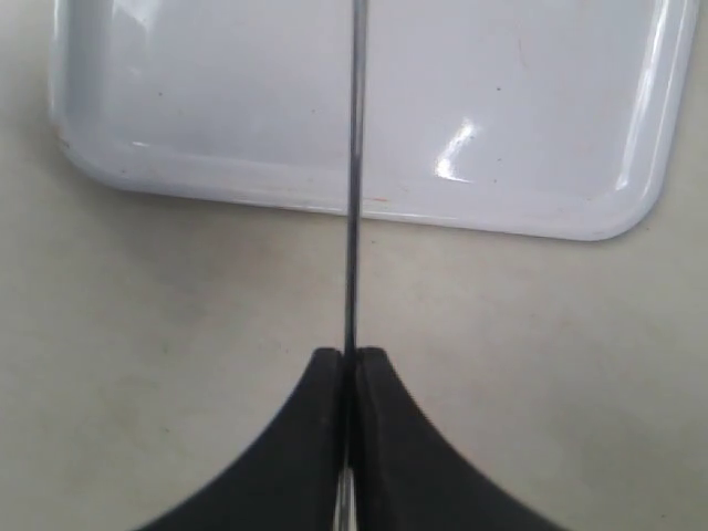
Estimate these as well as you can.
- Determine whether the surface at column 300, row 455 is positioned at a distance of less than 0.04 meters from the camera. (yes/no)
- no
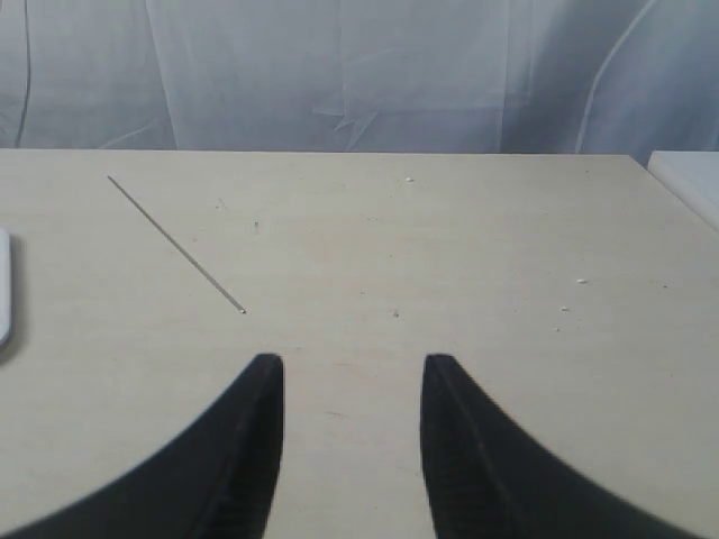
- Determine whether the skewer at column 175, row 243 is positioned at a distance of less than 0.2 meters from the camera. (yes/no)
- no
